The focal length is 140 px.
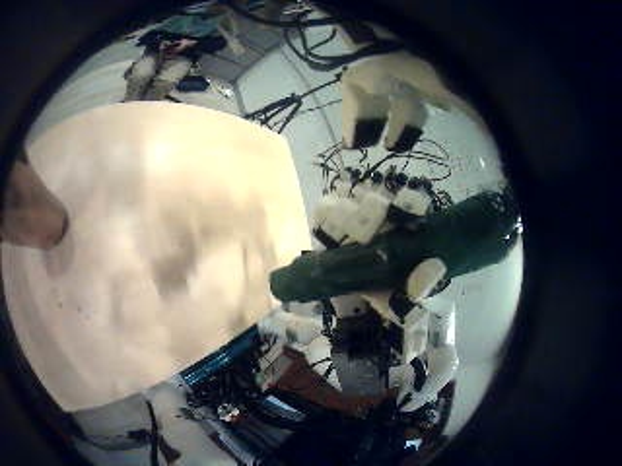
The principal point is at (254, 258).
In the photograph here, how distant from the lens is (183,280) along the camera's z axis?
325 mm

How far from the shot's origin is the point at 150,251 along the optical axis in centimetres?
27.4

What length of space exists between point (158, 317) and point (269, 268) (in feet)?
1.251

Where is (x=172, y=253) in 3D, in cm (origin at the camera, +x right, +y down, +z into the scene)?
(-19.5, -1.2, 30.7)

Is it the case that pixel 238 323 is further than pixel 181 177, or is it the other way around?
pixel 238 323

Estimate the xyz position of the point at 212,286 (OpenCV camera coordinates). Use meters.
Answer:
(-0.117, 0.075, 0.378)

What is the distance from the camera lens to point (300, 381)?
46.34 inches

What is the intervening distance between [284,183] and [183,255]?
0.528 metres

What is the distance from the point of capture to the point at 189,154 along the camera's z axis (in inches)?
12.58

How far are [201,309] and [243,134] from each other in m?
0.616

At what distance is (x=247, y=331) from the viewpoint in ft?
1.693

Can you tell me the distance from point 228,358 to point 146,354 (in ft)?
0.994

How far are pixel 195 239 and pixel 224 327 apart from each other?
26.2cm

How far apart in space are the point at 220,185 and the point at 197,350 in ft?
1.549

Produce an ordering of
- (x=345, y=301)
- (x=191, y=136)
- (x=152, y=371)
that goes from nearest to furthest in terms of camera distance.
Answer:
(x=345, y=301) → (x=152, y=371) → (x=191, y=136)

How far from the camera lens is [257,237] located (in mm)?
491

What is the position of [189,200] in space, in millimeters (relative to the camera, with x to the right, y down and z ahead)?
(-169, -146, 333)

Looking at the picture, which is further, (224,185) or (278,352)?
(278,352)

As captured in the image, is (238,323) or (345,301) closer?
(345,301)

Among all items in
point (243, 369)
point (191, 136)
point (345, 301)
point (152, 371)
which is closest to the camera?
point (345, 301)

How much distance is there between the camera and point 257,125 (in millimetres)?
489

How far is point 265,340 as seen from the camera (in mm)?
568

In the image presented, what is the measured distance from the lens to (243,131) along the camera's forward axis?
17.40 inches
